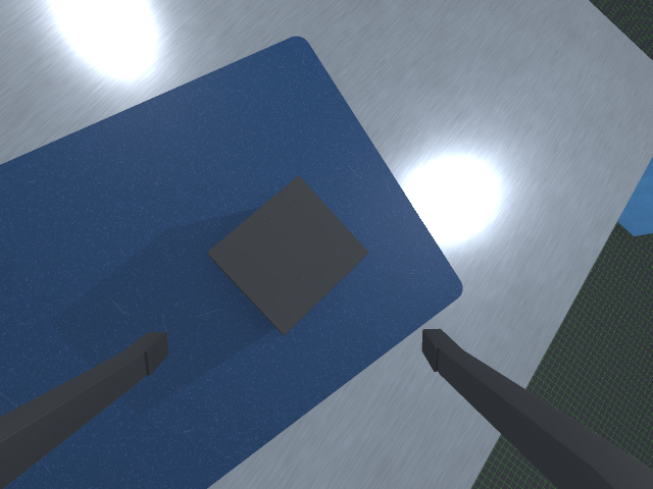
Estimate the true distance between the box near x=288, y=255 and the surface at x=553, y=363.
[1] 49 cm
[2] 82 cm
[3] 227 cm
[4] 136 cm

4

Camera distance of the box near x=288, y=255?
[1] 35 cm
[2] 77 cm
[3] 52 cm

1

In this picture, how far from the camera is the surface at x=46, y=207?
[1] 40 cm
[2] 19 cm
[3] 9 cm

1

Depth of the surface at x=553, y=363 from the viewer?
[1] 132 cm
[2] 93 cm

1

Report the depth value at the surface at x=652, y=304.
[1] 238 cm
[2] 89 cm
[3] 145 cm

3

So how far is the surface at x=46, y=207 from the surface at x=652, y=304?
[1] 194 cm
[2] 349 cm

1

